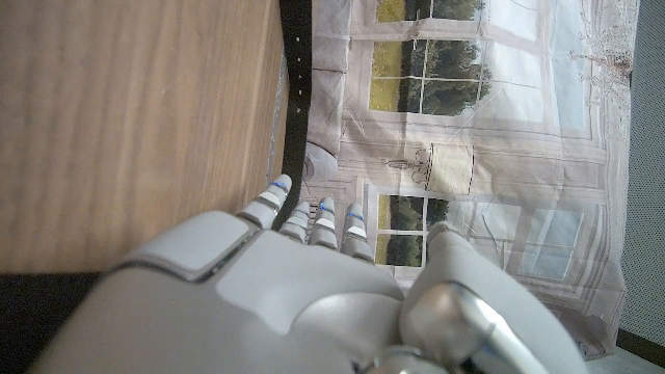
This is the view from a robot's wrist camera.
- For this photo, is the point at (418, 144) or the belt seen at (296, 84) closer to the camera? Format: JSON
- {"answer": "belt seen at (296, 84)"}
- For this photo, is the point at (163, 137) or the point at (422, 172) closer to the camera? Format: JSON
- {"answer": "point at (163, 137)"}
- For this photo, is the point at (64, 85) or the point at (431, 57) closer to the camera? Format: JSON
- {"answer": "point at (64, 85)"}
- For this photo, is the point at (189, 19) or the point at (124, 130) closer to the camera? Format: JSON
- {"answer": "point at (124, 130)"}
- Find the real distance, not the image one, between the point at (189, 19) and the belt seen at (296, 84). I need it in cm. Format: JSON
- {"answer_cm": 23.8}
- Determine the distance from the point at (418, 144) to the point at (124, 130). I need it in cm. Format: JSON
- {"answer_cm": 56.3}
